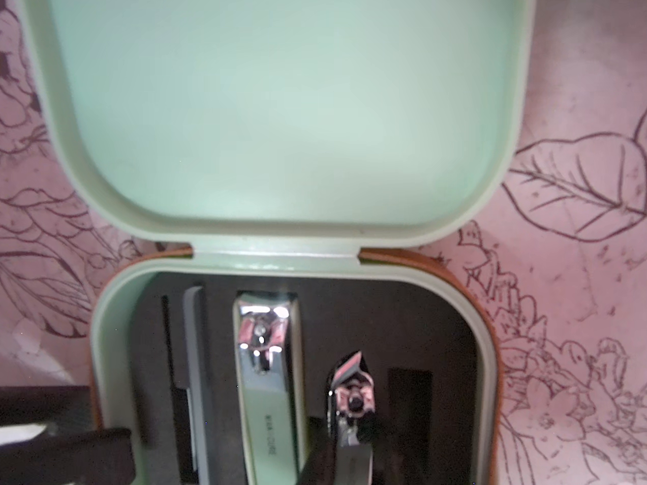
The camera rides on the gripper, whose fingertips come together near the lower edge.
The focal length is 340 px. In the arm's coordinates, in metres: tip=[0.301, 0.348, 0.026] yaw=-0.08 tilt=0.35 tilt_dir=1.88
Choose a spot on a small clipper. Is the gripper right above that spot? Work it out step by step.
Small clipper: pixel (354, 416)
Spot straight below the gripper: (360, 455)
Error right in the image ≈ -0.002 m
Error up in the image ≈ 0.012 m
Image right, in the arm's axes = (cos(yaw), sin(yaw)) = (cos(-0.08), sin(-0.08)) = (0.997, -0.080)
Image up, in the arm's axes = (-sin(yaw), cos(yaw)) = (0.080, 0.997)
Move = error right × image right + error up × image up = -0.002 × (0.997, -0.080) + 0.012 × (0.080, 0.997) = (-0.001, 0.012) m
Target = tip + move = (0.301, 0.348) + (-0.001, 0.012) = (0.300, 0.360) m
Distance to move = √((-0.001)² + 0.012²) = 0.012 m
Lined up (within 0.02 m)? 0.012 < 0.02, so yes
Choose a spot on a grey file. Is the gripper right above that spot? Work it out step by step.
Grey file: pixel (195, 411)
Spot straight below the gripper: (360, 455)
Error right in the image ≈ -0.050 m
Error up in the image ≈ 0.008 m
Image right, in the arm's axes = (cos(yaw), sin(yaw)) = (cos(-0.08), sin(-0.08)) = (0.997, -0.080)
Image up, in the arm's axes = (-sin(yaw), cos(yaw)) = (0.080, 0.997)
Move = error right × image right + error up × image up = -0.050 × (0.997, -0.080) + 0.008 × (0.080, 0.997) = (-0.049, 0.012) m
Target = tip + move = (0.301, 0.348) + (-0.049, 0.012) = (0.252, 0.360) m
Distance to move = √((-0.049)² + 0.012²) = 0.050 m
Lined up (within 0.02 m)? 0.050 ≥ 0.02, so no
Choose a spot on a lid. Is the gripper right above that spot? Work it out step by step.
Lid: pixel (280, 94)
Spot straight below the gripper: (360, 455)
Error right in the image ≈ -0.018 m
Error up in the image ≈ 0.087 m
Image right, in the arm's axes = (cos(yaw), sin(yaw)) = (cos(-0.08), sin(-0.08)) = (0.997, -0.080)
Image up, in the arm's axes = (-sin(yaw), cos(yaw)) = (0.080, 0.997)
Move = error right × image right + error up × image up = -0.018 × (0.997, -0.080) + 0.087 × (0.080, 0.997) = (-0.011, 0.088) m
Target = tip + move = (0.301, 0.348) + (-0.011, 0.088) = (0.290, 0.436) m
Distance to move = √((-0.011)² + 0.088²) = 0.089 m
Lined up (within 0.02 m)? 0.089 ≥ 0.02, so no
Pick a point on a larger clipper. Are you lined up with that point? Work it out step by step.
Larger clipper: pixel (266, 400)
Spot straight below the gripper: (360, 455)
Error right in the image ≈ -0.026 m
Error up in the image ≈ 0.015 m
Image right, in the arm's axes = (cos(yaw), sin(yaw)) = (cos(-0.08), sin(-0.08)) = (0.997, -0.080)
Image up, in the arm's axes = (-sin(yaw), cos(yaw)) = (0.080, 0.997)
Move = error right × image right + error up × image up = -0.026 × (0.997, -0.080) + 0.015 × (0.080, 0.997) = (-0.025, 0.017) m
Target = tip + move = (0.301, 0.348) + (-0.025, 0.017) = (0.276, 0.365) m
Distance to move = √((-0.025)² + 0.017²) = 0.030 m
Lined up (within 0.02 m)? 0.030 ≥ 0.02, so no
